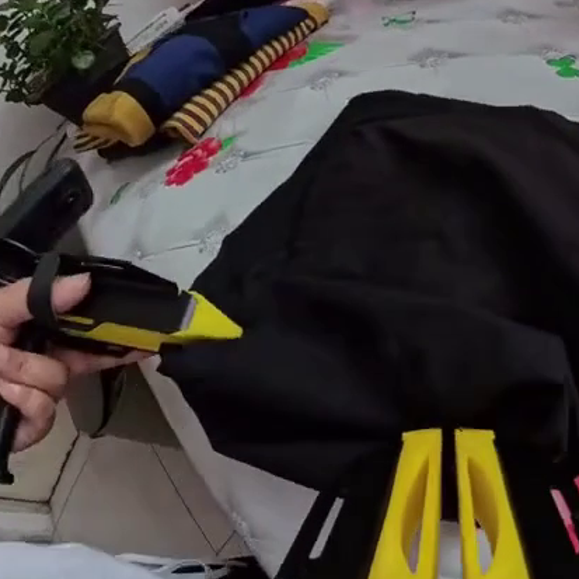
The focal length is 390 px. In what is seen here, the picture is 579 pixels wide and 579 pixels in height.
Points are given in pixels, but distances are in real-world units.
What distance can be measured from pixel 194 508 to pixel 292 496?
1079 millimetres

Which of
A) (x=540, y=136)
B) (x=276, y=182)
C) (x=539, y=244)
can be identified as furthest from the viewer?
(x=276, y=182)

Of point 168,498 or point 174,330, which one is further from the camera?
point 168,498

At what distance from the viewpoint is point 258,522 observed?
0.215 metres

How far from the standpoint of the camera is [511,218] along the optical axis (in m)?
0.214

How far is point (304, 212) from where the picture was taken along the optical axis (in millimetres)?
308

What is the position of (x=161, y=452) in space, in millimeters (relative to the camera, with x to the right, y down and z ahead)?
(-465, 510, 1284)

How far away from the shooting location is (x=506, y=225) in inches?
8.46

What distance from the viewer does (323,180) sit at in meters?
0.315

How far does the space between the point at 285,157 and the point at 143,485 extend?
1.278m

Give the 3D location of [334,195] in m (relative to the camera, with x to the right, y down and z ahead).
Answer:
(0.030, -0.070, 0.300)

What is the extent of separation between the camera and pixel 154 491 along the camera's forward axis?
1.227 metres

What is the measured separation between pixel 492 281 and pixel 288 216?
0.542 ft

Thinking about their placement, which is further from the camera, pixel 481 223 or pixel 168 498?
pixel 168 498

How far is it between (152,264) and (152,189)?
0.141m

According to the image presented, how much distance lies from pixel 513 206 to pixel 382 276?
90mm

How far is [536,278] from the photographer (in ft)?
0.625

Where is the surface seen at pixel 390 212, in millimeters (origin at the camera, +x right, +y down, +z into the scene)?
(64, -54, 267)

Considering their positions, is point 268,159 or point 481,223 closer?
point 481,223

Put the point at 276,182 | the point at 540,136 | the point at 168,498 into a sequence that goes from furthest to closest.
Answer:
the point at 168,498 → the point at 276,182 → the point at 540,136

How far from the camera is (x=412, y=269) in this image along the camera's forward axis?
235mm

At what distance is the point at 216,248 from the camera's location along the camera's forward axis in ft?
1.174
